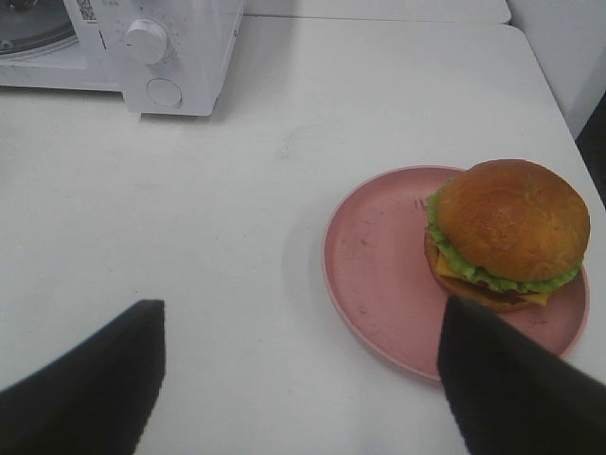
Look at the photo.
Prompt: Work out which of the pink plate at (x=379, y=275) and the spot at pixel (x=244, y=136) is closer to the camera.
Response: pink plate at (x=379, y=275)

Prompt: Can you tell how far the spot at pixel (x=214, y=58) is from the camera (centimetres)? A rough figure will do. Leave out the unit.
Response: 51

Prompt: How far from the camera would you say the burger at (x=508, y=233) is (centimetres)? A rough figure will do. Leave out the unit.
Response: 33

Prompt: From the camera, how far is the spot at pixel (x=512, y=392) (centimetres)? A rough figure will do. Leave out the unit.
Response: 9

